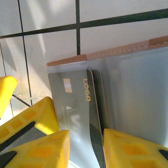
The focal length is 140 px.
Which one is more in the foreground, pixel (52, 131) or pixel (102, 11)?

pixel (102, 11)

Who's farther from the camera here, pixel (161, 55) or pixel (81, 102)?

pixel (81, 102)

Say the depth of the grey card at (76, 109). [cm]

10

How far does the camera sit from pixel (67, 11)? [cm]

11

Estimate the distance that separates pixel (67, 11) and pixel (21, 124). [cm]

10

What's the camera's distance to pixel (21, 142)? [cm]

10

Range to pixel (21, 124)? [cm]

11

